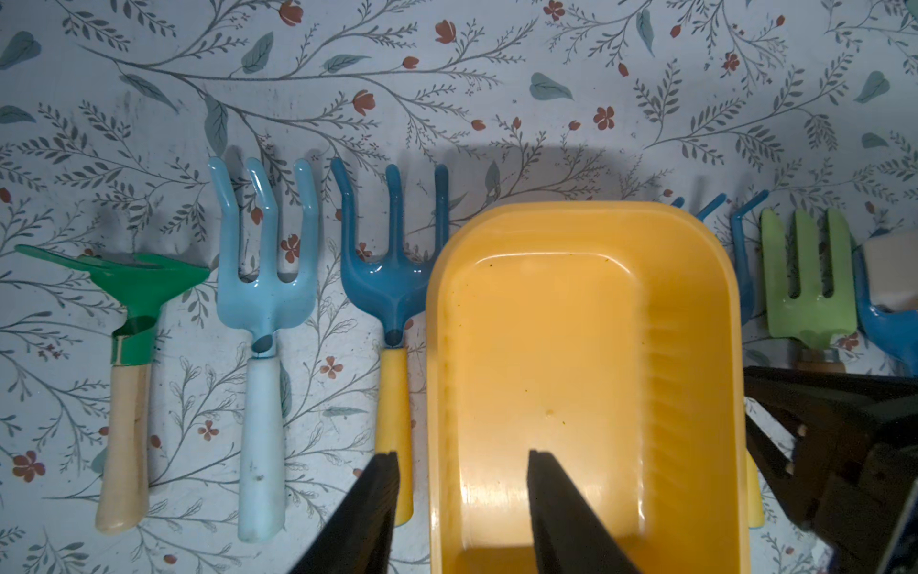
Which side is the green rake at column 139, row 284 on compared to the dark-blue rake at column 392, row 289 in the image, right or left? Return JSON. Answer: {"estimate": "left"}
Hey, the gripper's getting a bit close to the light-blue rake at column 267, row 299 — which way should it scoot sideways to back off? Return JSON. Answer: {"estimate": "right"}
